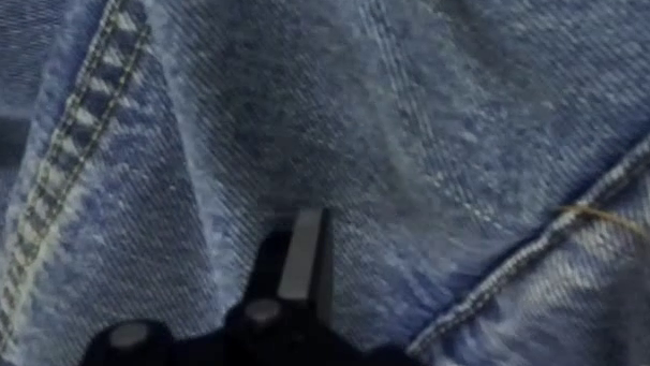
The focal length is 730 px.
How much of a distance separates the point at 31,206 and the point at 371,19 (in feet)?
0.31

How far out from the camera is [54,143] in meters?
0.17

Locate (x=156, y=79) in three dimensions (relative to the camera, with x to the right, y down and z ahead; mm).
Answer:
(-34, -21, 153)

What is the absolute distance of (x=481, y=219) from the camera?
136mm

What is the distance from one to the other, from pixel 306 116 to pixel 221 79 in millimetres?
17

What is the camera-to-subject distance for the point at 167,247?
164 mm

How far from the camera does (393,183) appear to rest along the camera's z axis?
14.1cm

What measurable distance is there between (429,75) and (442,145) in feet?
0.04

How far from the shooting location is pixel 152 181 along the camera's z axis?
0.16 metres

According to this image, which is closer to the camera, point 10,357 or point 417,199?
point 417,199

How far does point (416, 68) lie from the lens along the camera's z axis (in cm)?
13.2

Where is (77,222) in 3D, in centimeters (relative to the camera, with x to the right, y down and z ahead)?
(-5.4, 0.8, 16.7)

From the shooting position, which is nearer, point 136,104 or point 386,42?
point 386,42

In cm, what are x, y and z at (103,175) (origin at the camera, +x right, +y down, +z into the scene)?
(-4.7, -0.2, 16.3)

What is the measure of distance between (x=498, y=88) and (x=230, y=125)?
5.1cm

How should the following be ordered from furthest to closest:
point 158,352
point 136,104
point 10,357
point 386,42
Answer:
point 10,357 > point 136,104 > point 386,42 > point 158,352

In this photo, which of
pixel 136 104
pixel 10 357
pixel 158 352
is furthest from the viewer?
pixel 10 357

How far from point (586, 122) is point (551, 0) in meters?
0.02

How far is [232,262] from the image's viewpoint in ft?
0.49

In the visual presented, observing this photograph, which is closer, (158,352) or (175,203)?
(158,352)

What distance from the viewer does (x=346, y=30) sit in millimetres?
131

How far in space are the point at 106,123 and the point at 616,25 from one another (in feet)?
0.34

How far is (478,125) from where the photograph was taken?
0.434 ft
